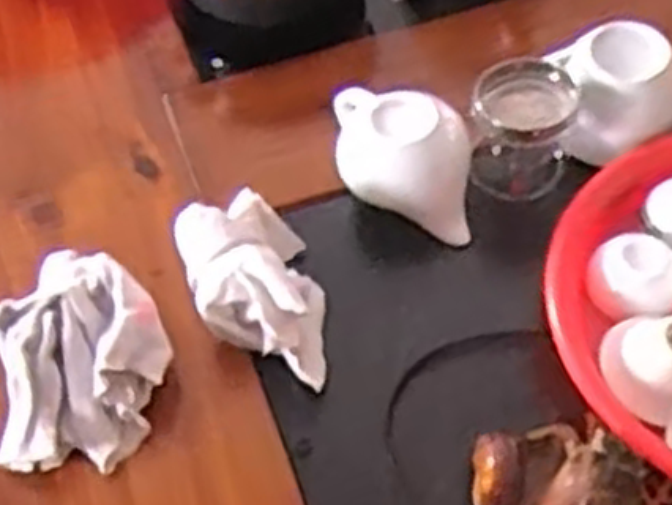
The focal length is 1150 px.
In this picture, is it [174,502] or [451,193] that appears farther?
[451,193]

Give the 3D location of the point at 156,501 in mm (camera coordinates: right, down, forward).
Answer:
(-97, 135, 617)

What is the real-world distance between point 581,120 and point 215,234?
233 mm

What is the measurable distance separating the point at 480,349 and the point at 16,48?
1.609ft

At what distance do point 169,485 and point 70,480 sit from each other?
0.181 ft

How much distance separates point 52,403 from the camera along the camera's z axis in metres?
0.623

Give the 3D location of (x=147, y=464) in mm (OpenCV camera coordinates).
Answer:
(-104, 117, 625)

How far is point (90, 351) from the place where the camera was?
2.053ft

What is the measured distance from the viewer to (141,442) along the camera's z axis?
62.2 cm

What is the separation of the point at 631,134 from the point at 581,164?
35 mm

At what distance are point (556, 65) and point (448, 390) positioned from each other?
0.698 ft

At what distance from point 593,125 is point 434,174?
104 mm

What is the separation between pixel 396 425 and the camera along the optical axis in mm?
633

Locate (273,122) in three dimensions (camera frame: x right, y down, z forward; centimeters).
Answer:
(-4.5, -9.3, 81.7)

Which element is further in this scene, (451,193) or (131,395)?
(451,193)

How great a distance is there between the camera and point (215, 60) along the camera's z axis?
0.874 meters

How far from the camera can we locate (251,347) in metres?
0.650

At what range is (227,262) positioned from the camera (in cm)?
62.9

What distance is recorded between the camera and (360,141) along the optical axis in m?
0.688

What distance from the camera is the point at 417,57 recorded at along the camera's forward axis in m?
0.829

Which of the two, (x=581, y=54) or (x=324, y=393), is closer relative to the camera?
(x=324, y=393)
